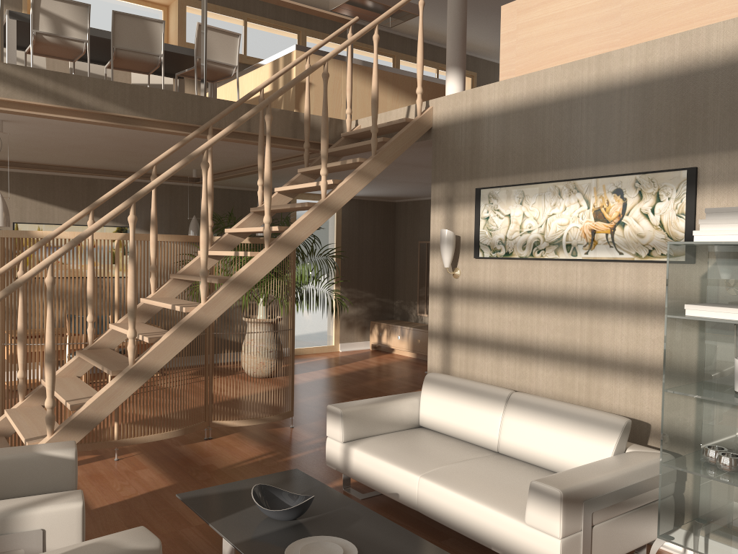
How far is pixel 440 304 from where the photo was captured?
188 inches

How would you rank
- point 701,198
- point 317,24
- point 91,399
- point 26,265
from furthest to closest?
1. point 317,24
2. point 26,265
3. point 91,399
4. point 701,198

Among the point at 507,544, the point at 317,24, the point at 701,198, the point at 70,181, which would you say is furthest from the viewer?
the point at 317,24

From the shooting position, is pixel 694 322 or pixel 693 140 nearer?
pixel 694 322

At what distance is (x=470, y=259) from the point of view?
179 inches

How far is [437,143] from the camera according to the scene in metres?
4.80

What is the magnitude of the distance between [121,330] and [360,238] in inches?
244

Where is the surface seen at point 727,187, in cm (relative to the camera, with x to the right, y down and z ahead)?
(176, -44, 313)

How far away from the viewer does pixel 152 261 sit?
456 centimetres

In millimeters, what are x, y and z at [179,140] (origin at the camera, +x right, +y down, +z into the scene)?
(-1647, -1184, 5542)

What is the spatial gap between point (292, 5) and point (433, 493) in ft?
13.4

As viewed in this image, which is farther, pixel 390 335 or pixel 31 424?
pixel 390 335

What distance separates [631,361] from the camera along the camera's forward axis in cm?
355

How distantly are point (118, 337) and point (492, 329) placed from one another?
258 centimetres

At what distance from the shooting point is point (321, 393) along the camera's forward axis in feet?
22.8

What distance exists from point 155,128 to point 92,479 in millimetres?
2477

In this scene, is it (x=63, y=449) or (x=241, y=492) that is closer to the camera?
(x=63, y=449)

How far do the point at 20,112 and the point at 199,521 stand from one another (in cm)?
283

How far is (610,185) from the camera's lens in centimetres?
363

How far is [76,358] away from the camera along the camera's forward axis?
4.28 m

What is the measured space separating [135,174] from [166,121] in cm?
51

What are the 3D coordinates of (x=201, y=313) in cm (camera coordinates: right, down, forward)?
(-100, 22, 381)

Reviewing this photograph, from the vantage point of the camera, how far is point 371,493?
160 inches
